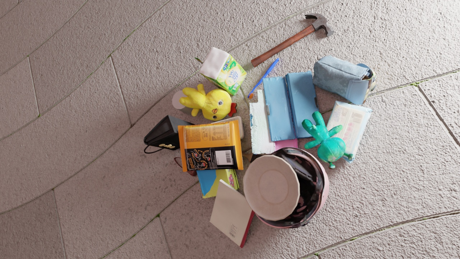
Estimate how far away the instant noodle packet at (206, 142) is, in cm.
109.6
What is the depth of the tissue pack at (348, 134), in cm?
103.3
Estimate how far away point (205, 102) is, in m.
1.16
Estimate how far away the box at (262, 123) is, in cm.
111.4
